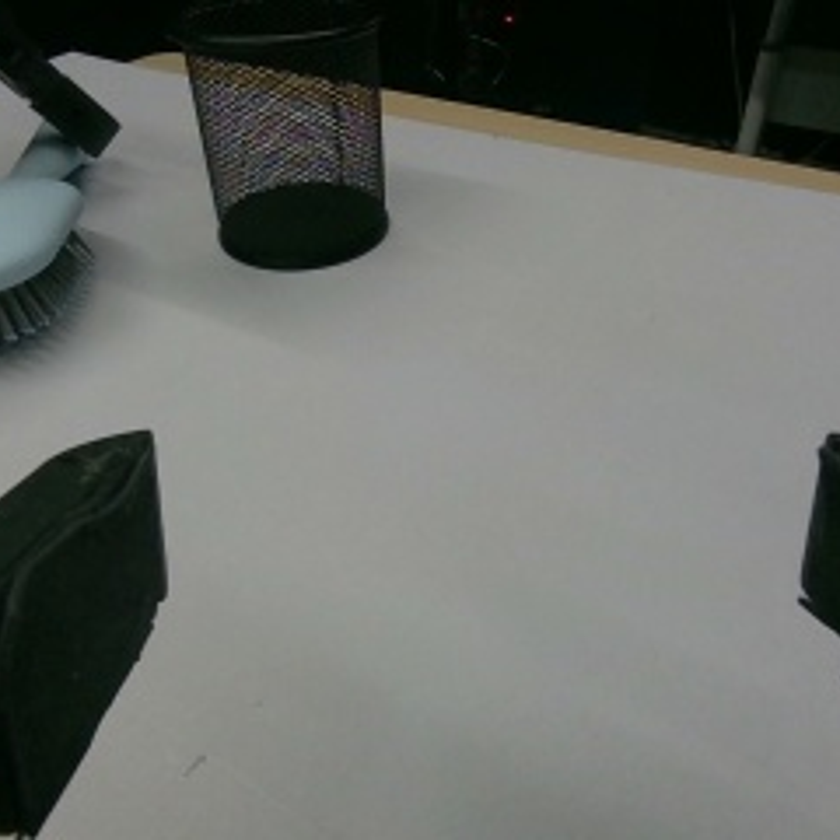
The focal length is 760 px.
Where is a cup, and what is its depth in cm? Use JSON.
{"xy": [278, 54], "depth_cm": 28.5}
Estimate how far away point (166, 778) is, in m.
0.173
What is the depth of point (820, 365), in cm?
28.1
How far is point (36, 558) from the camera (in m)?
0.063
